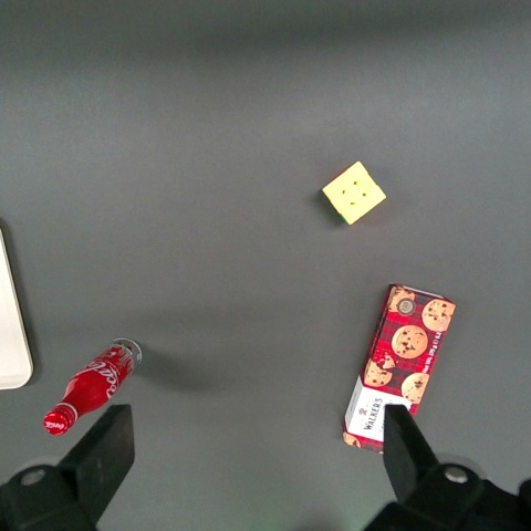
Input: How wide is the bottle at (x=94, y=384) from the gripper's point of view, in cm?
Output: 4.8 cm, roughly.
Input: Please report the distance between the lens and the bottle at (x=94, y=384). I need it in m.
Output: Looks like 0.515 m.
